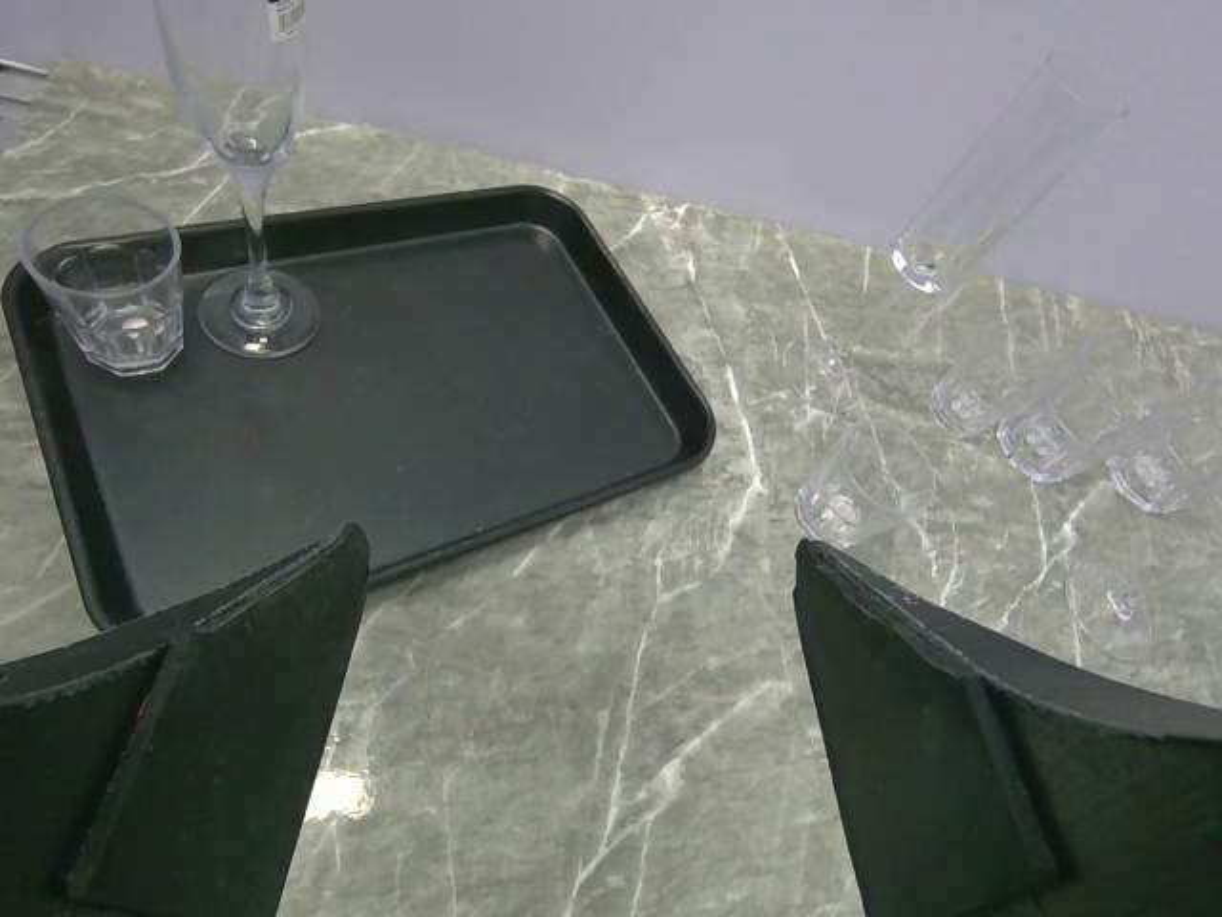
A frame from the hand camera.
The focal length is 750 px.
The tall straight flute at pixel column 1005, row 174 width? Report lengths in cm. Something like 4.7 centimeters.
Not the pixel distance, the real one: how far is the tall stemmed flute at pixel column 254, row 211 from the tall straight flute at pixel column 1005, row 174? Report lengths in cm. Looks like 39.1 centimeters.
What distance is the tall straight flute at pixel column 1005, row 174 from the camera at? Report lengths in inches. Roughly 15.7 inches from the viewpoint.
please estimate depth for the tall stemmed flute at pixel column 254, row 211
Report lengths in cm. Depth: 36.8 centimeters.
